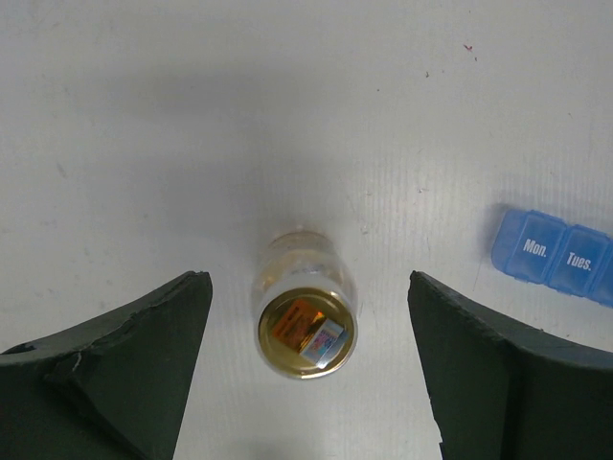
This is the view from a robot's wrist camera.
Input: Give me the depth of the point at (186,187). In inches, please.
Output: 8.8 in
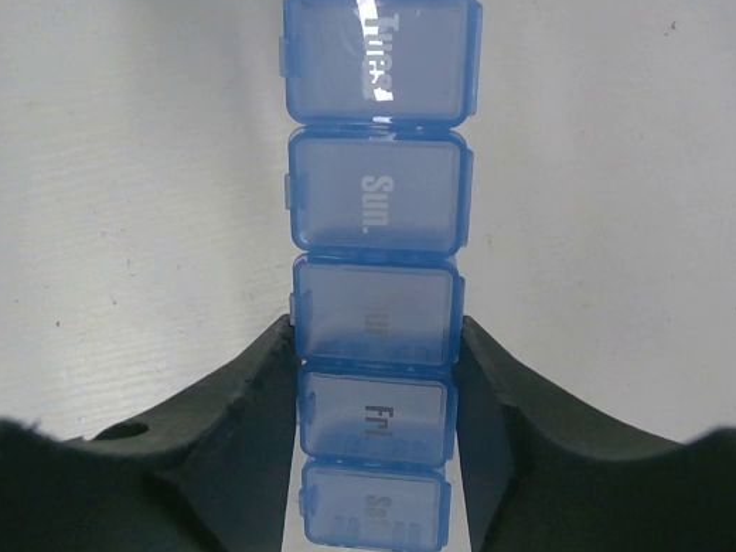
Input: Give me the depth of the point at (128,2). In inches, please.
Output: 11.7 in
